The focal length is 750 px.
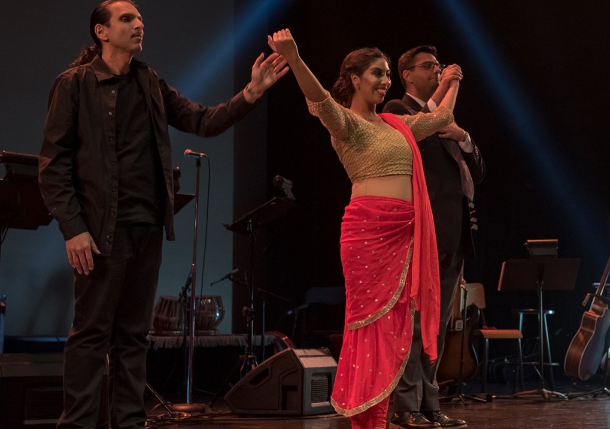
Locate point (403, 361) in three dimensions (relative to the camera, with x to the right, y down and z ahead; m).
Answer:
(0.35, 0.53, 2.68)

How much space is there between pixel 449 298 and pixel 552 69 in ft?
14.0

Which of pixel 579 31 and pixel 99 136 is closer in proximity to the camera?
pixel 99 136

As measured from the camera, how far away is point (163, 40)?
6.82 metres

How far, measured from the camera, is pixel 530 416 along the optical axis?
3.83m

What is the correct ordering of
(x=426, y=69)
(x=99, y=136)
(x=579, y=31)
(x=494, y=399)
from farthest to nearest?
(x=579, y=31) → (x=494, y=399) → (x=426, y=69) → (x=99, y=136)

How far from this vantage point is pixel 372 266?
2693 millimetres

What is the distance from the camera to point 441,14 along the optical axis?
7149mm

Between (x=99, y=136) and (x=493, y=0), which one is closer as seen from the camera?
(x=99, y=136)

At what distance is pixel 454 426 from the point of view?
3.21 m

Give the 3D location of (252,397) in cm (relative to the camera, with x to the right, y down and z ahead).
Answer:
(-28, 96, 393)

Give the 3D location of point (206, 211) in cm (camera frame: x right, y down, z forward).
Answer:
(-90, -2, 689)

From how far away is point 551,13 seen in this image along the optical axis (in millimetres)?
6872

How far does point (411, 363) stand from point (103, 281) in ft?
4.34

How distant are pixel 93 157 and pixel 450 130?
61.0 inches

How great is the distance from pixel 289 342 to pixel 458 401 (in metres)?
1.42

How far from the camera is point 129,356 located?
2.48m

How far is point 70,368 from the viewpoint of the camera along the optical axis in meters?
2.38

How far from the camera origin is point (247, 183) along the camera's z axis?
23.7 ft

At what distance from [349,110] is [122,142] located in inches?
31.7

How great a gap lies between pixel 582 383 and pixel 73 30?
5.21 m

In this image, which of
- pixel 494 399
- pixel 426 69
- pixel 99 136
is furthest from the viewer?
pixel 494 399

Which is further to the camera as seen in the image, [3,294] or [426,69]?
[3,294]
